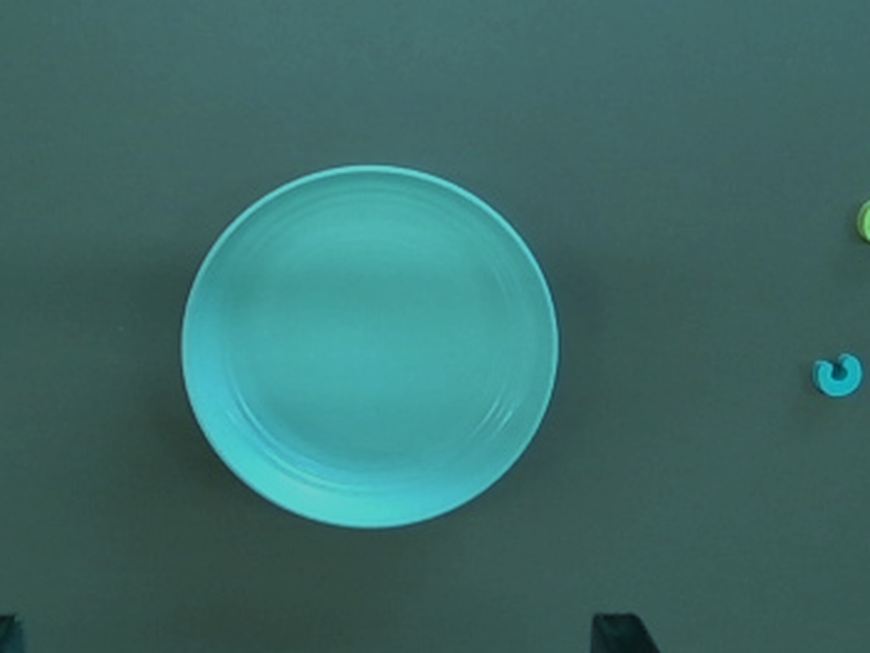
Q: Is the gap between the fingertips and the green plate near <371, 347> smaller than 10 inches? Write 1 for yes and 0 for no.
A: 0
